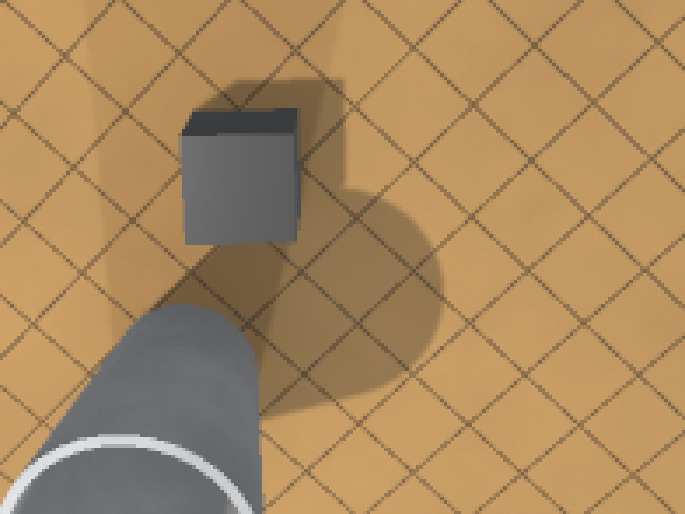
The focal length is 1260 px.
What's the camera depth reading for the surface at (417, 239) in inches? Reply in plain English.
16.1 in from the camera.
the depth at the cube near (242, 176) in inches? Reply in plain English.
Estimated at 14.5 in.
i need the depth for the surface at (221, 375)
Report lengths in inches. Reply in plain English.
14.5 in or so.
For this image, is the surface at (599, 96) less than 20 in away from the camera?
yes
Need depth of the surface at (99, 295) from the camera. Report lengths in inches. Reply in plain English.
Somewhere near 16.4 in.
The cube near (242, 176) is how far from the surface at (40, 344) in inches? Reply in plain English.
Just about 4.2 in.
